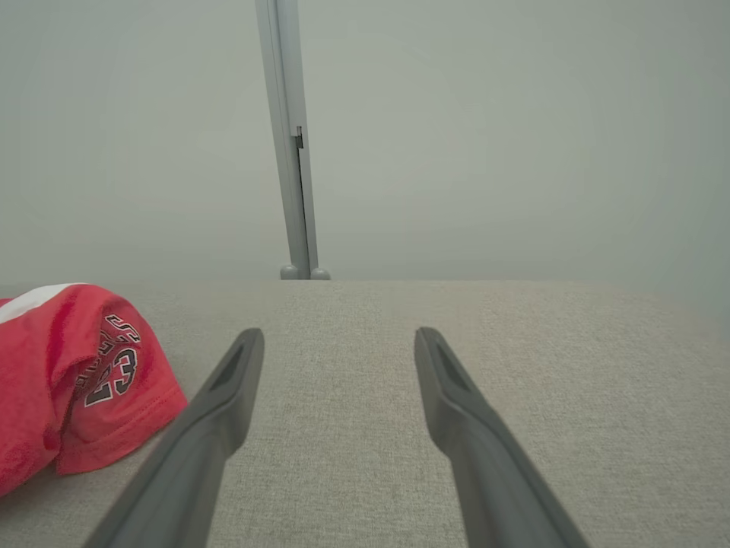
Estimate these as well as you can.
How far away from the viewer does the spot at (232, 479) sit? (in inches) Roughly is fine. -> 8 inches
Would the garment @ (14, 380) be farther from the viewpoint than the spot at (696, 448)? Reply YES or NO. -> NO
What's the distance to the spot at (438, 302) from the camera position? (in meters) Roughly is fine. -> 0.40 meters
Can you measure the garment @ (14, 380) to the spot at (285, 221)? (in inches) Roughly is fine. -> 23 inches
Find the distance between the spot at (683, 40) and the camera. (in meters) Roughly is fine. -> 0.56 meters
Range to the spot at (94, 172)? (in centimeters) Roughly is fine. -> 70 centimeters
